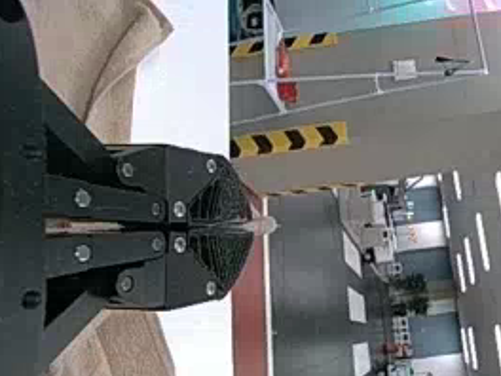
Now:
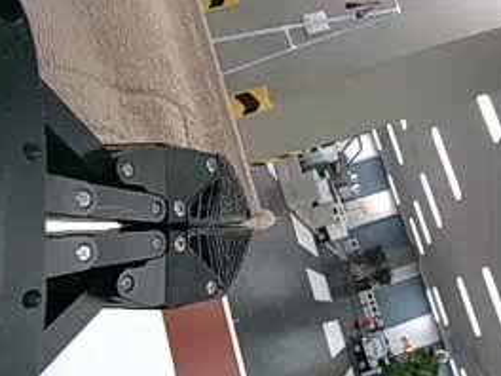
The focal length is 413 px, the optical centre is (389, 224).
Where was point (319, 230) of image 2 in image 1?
[367, 251]
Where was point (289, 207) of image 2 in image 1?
[342, 225]
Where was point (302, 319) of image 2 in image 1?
[333, 338]
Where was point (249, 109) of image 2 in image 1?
[327, 141]
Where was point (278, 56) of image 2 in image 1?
[363, 98]
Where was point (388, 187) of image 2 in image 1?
[441, 218]
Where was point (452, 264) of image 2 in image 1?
[493, 311]
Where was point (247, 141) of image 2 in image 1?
[319, 167]
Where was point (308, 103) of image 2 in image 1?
[383, 142]
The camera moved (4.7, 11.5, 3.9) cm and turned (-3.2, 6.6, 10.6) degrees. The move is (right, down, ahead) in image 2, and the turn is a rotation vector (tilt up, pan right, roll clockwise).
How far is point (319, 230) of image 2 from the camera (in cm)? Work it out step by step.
In image 1: (367, 251)
Lens distortion: small
Without the rotation = (367, 251) rotated by (3.2, -6.6, -10.6) degrees = (322, 236)
Disparity in y = 236 - 230 = 6 px, too small to triangulate
Estimated depth ≈ 917.8 cm
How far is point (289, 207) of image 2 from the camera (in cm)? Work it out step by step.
In image 1: (342, 225)
Lens distortion: small
Without the rotation = (342, 225) rotated by (3.2, -6.6, -10.6) degrees = (292, 215)
Disparity in y = 215 - 207 = 8 px, too small to triangulate
Estimated depth ≈ 680.1 cm
